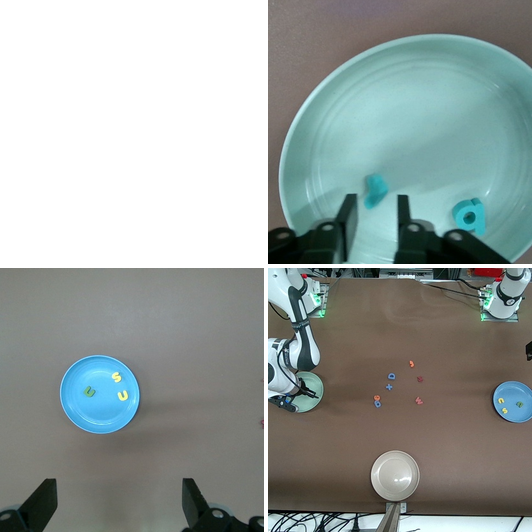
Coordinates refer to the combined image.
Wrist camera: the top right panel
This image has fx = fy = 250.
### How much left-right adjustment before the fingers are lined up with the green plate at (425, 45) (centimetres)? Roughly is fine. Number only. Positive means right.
3

